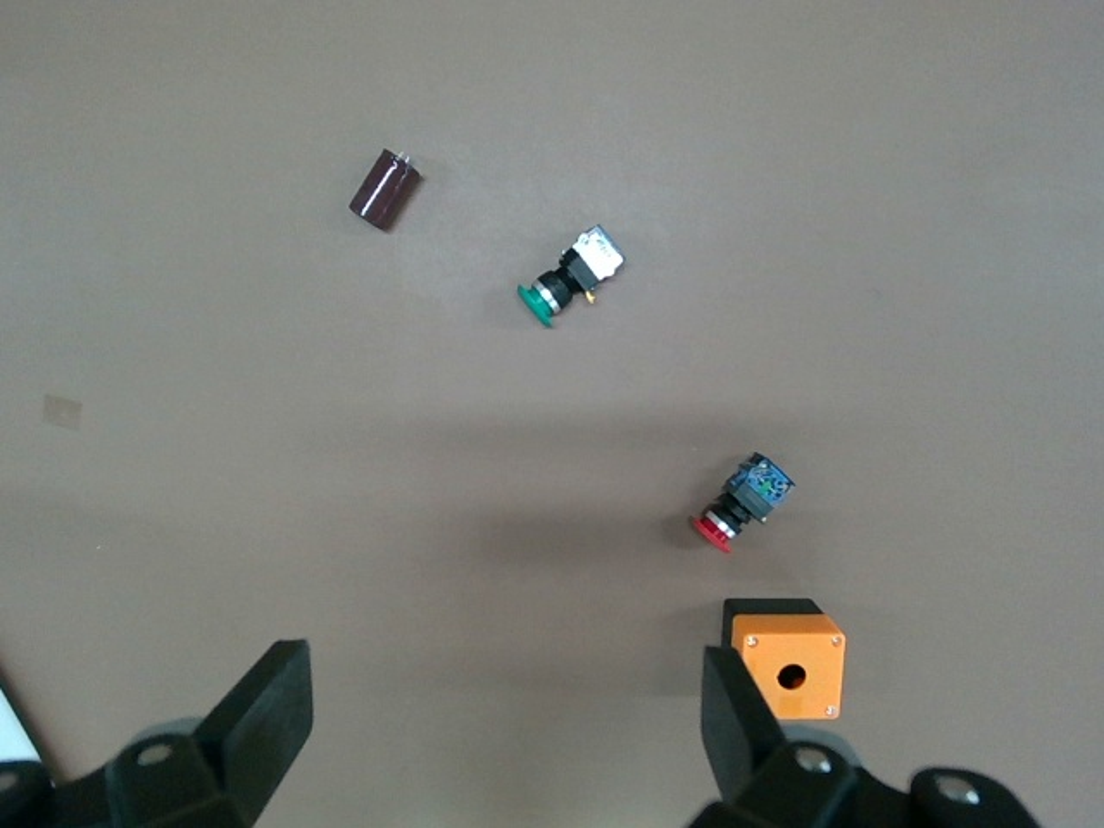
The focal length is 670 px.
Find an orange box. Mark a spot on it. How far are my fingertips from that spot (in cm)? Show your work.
Where the fingertips would meet: at (512, 659), depth ~ 16.4 cm
Orange box: at (787, 658), depth ~ 50.2 cm
Forward = object depth - fingertip depth = 50.2 - 16.4 = 33.8 cm
Right of the fingertips ~ 18.5 cm
Down from the fingertips ~ 12.3 cm
Total distance = sqrt(forward**2 + right**2 + down**2) = sqrt(33.8**2 + 18.5**2 + 12.3**2) = 40.4 cm
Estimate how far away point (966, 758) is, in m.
0.581
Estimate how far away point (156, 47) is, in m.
0.489
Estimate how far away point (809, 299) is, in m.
0.517
